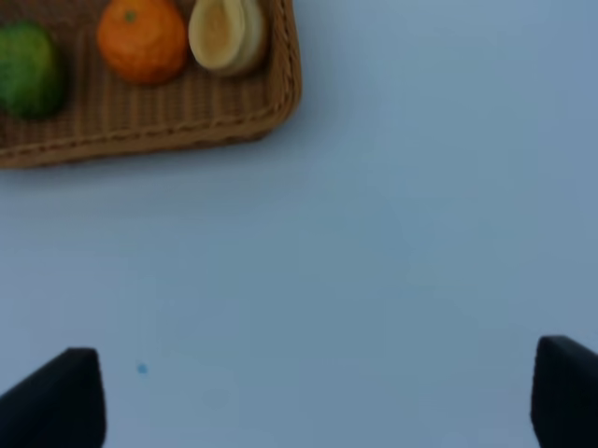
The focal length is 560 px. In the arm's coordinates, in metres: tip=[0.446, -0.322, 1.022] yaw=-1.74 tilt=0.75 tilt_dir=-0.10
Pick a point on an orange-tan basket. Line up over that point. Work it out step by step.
Orange-tan basket: at (110, 117)
Spot straight below the gripper: (334, 418)
Gap right in the picture ~ -0.189 m
Gap up in the picture ~ 0.255 m
Picture right, in the arm's axes = (cos(yaw), sin(yaw)) = (cos(-1.74), sin(-1.74)) = (-0.168, -0.986)
Picture up, in the arm's axes = (-sin(yaw), cos(yaw)) = (0.986, -0.168)
Move = gap right * picture right + gap up * picture up = -0.189 * (-0.168, -0.986) + 0.255 * (0.986, -0.168) = (0.283, 0.144) m
Target = tip + move = (0.446, -0.322) + (0.283, 0.144) = (0.729, -0.178) m
Length of the move = sqrt(0.283**2 + 0.144**2) = 0.318 m
Lined up before the move (within 0.02 m)? 0.318 >= 0.02, so no
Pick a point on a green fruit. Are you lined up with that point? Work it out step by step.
Green fruit: at (32, 64)
Spot straight below the gripper: (334, 418)
Gap right in the picture ~ -0.235 m
Gap up in the picture ~ 0.273 m
Picture right, in the arm's axes = (cos(yaw), sin(yaw)) = (cos(-1.74), sin(-1.74)) = (-0.168, -0.986)
Picture up, in the arm's axes = (-sin(yaw), cos(yaw)) = (0.986, -0.168)
Move = gap right * picture right + gap up * picture up = -0.235 * (-0.168, -0.986) + 0.273 * (0.986, -0.168) = (0.309, 0.186) m
Target = tip + move = (0.446, -0.322) + (0.309, 0.186) = (0.755, -0.136) m
Length of the move = sqrt(0.309**2 + 0.186**2) = 0.361 m
Lined up (within 0.02 m)? 0.361 >= 0.02, so no
